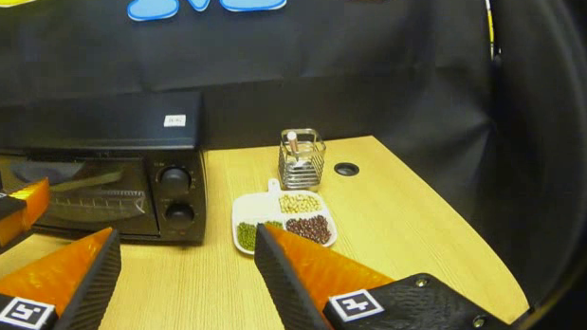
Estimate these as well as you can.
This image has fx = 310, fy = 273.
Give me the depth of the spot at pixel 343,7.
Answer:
Approximately 0.609 m
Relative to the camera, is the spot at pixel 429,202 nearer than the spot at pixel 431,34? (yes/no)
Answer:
Yes
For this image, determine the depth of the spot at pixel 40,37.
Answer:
Approximately 0.426 m
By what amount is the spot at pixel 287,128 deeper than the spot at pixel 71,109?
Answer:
Approximately 0.313 m
